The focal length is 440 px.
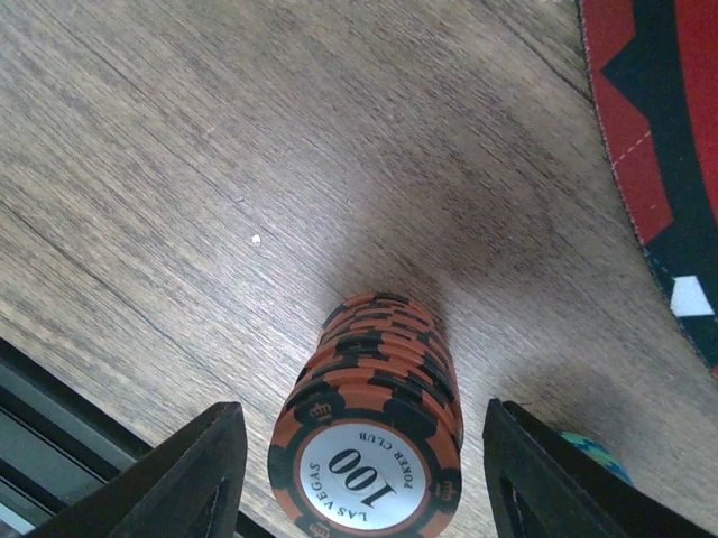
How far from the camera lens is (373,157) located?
12.6 cm

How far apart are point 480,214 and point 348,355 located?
5.9 centimetres

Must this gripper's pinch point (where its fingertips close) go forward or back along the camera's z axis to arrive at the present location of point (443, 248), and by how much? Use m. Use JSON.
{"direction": "forward", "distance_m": 0.034}

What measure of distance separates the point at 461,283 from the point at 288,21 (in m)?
0.089

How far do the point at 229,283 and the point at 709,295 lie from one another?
0.140 meters

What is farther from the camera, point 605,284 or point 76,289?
point 76,289

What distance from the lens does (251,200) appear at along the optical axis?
13.3 centimetres

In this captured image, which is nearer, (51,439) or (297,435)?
(297,435)

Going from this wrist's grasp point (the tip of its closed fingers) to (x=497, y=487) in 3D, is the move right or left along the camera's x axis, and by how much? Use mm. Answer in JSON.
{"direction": "right", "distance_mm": 26}

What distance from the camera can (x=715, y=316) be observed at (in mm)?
121

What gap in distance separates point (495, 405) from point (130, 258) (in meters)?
0.121

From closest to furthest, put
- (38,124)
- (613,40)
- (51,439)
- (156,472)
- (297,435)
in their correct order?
(156,472), (297,435), (613,40), (38,124), (51,439)

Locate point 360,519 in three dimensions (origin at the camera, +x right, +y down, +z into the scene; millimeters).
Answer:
(1, 51, 89)

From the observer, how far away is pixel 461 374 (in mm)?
138

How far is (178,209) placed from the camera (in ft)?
0.450

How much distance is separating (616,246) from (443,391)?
69 millimetres

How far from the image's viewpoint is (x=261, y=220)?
134 millimetres

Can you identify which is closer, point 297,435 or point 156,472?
point 156,472

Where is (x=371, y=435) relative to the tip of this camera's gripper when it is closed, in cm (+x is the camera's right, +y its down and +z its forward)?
(0.1, -0.3, -1.2)

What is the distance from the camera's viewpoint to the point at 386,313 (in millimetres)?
118

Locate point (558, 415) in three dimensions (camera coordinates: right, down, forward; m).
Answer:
(0.064, 0.046, 0.137)

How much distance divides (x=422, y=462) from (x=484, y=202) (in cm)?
7.3

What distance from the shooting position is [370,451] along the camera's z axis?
3.32 inches

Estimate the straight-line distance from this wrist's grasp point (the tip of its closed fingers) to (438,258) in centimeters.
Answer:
5.6

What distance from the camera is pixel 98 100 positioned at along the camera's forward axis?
13.2 cm

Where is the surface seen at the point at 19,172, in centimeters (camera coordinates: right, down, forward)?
(-11.0, -3.2, 14.1)

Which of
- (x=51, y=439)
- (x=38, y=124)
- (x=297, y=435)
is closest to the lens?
(x=297, y=435)
